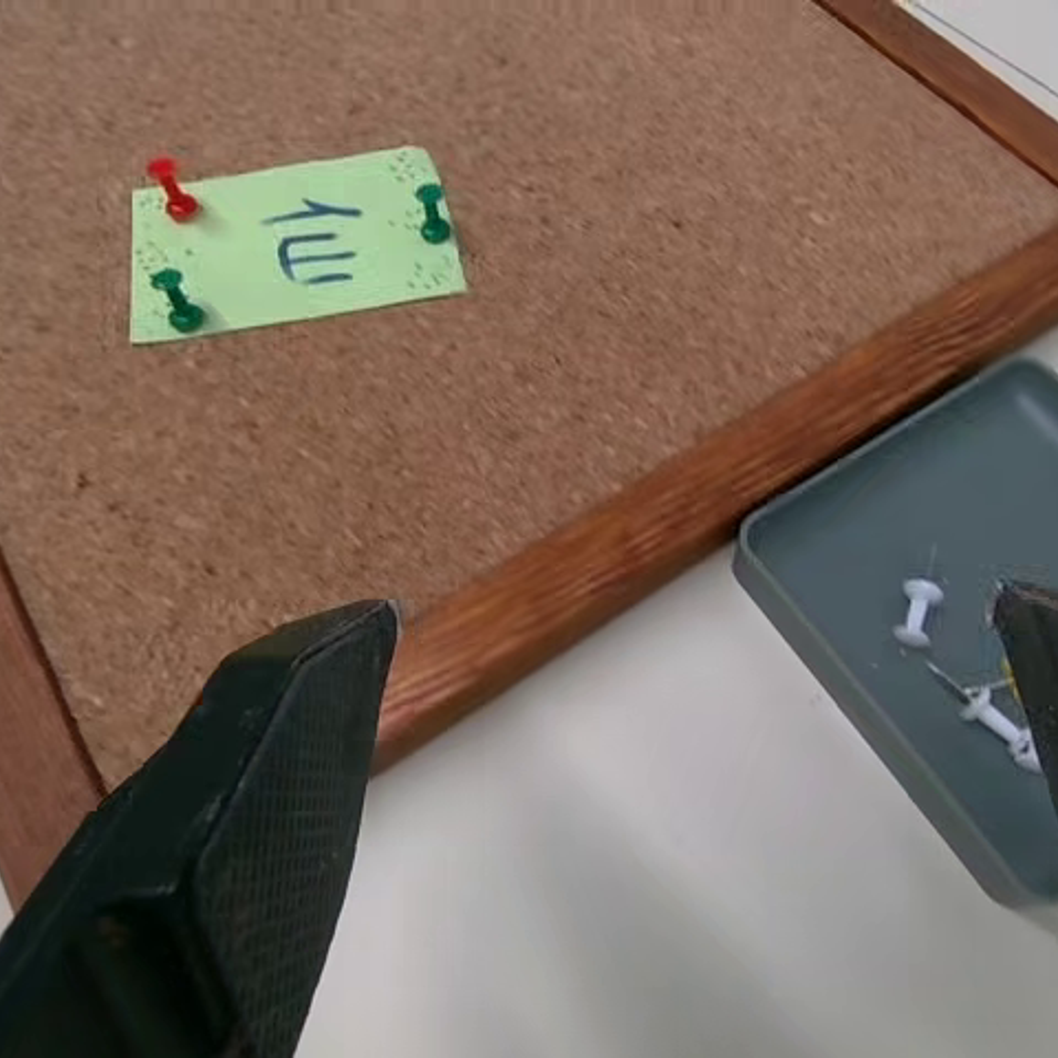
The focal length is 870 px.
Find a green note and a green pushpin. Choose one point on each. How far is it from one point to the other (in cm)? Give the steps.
Green note: pixel (309, 241), depth: about 21.2 cm
Green pushpin: pixel (188, 314), depth: about 19.8 cm
Difference across the image: about 3.1 cm
Depth difference = 21.2 - 19.8 = 1.4 cm
Distance = sqrt(difference across the image^2 + depth difference^2) = sqrt(3.1^2 + 1.4^2) = 3.4 cm
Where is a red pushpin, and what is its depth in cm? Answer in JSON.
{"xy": [181, 203], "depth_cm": 21.2}
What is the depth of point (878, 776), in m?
0.174
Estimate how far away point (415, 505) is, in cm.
18.2
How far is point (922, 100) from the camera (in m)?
0.251
